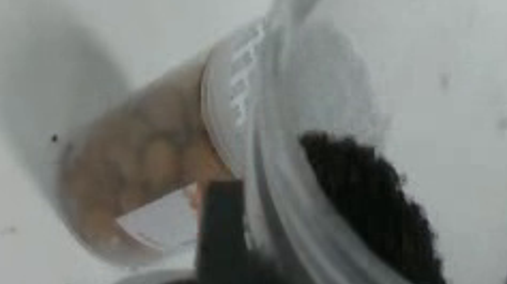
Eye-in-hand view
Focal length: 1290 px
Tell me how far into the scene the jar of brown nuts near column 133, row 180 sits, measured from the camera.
It's roughly 46.3 centimetres from the lens.

